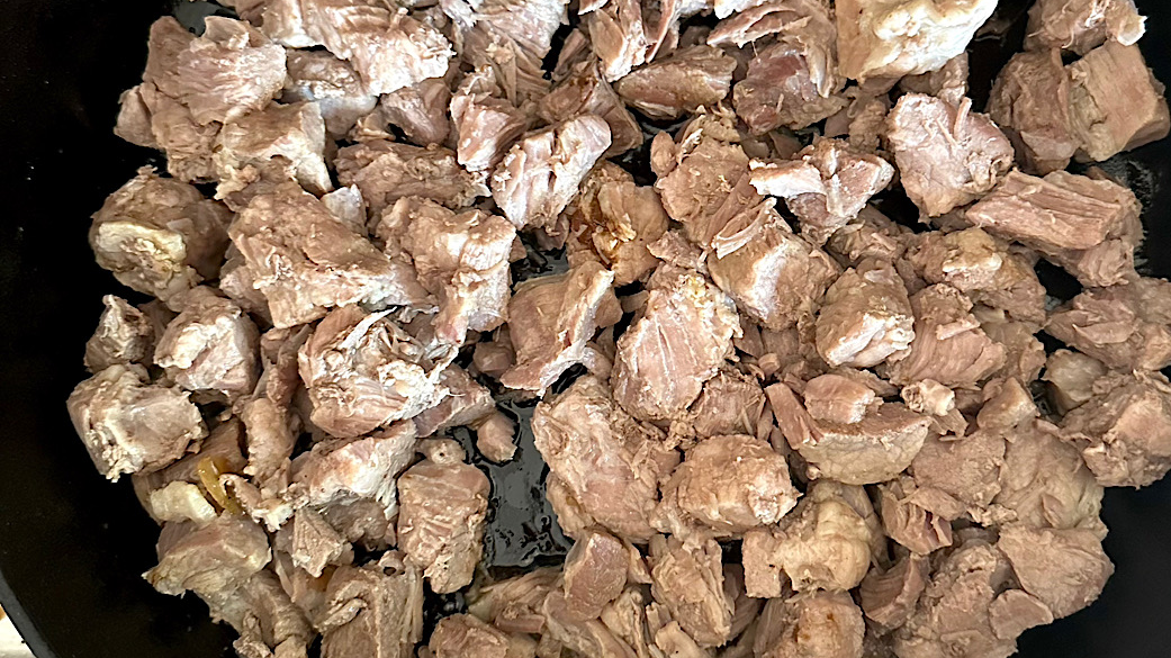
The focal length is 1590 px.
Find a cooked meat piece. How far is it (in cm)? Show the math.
Location: (313, 259)
Edge pixels: (235, 219), (420, 300)
Apparent size = sqrt((420 - 235)**2 + (300 - 219)**2) = 202 px
Actual size ~ 4.5 cm
Depth = focal length * actual size / apparent size = 1590 * 4.5 / 202 = 35.4 cm
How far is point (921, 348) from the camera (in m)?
0.357
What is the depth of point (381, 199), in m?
0.373
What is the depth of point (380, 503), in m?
0.363
